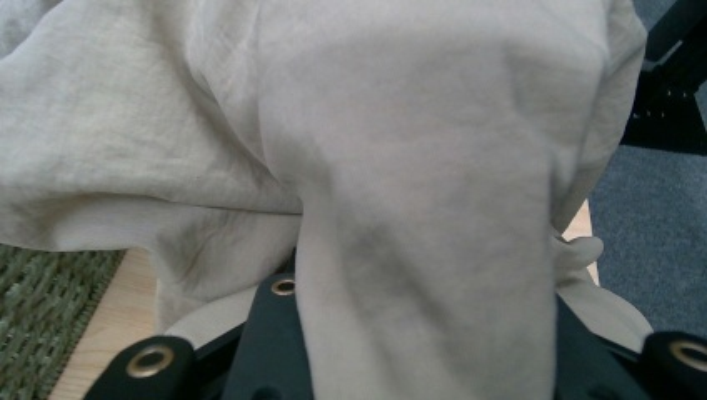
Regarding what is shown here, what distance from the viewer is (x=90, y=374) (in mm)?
208

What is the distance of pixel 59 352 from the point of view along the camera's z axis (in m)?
0.21

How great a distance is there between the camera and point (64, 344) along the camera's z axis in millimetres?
208

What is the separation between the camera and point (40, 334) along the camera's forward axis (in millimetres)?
194

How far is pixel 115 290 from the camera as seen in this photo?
23.1 centimetres

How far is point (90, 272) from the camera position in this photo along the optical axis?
0.22 meters

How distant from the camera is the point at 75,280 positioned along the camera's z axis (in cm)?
21.1

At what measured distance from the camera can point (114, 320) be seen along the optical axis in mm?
222

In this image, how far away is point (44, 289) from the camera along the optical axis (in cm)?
19.2
